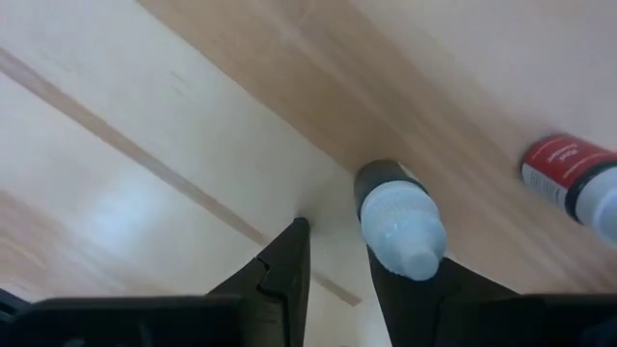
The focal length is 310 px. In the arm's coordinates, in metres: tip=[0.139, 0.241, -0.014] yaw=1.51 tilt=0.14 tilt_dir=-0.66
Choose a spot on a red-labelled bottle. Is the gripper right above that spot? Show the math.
Red-labelled bottle: pixel (574, 178)
Where the gripper would land: (340, 229)
Error right in the image ≈ 0.058 m
Error up in the image ≈ 0.029 m
Image right, in the arm's axes = (cos(yaw), sin(yaw)) = (cos(1.51), sin(1.51)) = (0.061, 0.998)
Image up, in the arm's axes = (-sin(yaw), cos(yaw)) = (-0.998, 0.061)
Move = error right * image right + error up * image up = 0.058 * (0.061, 0.998) + 0.029 * (-0.998, 0.061) = (-0.025, 0.060) m
New position = tip + move = (0.139, 0.241) + (-0.025, 0.060) = (0.114, 0.301) m
Distance to move = sqrt((-0.025)^2 + 0.060^2) = 0.065 m
Lined up (within 0.02 m)? 0.065 >= 0.02, so no
